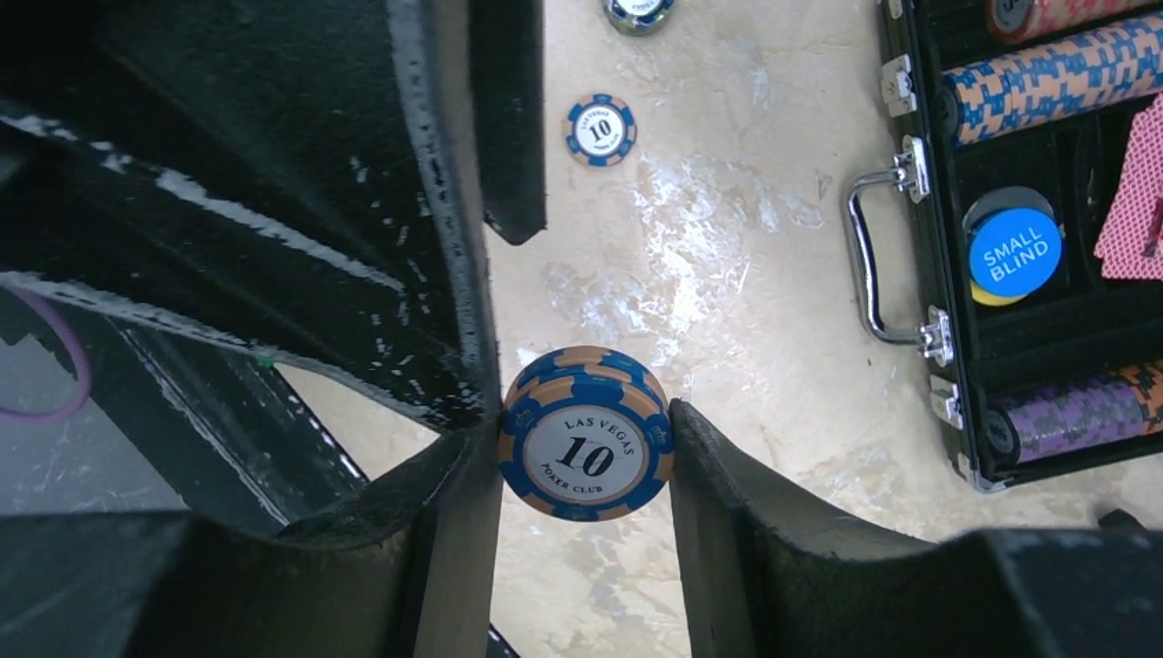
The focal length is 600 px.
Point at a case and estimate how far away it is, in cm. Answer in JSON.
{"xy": [1084, 328], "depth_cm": 35.4}
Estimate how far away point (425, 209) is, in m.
0.075
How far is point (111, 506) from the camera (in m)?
0.403
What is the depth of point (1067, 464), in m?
0.345
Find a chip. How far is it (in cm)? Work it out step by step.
Pixel: (600, 129)
Opposite edges: (583, 98), (616, 162)
Apparent size = √((616 - 583)² + (162 - 98)²) = 72 px
True size ≈ 4.0 cm
Depth = focal length · true size / apparent size = 600 · 4.0 / 72 = 33.3 cm
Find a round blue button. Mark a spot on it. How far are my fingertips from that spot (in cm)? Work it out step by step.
Where the fingertips would meet: pixel (584, 442), depth ≈ 14.8 cm
Round blue button: pixel (1015, 250), depth ≈ 33.0 cm
Forward = object depth - fingertip depth = 33.0 - 14.8 = 18.2 cm
Right of the fingertips ≈ 23.8 cm
Down from the fingertips ≈ -7.5 cm
Distance = √(forward² + right² + down²) = √(18.2² + 23.8² + (-7.5)²) = 30.9 cm
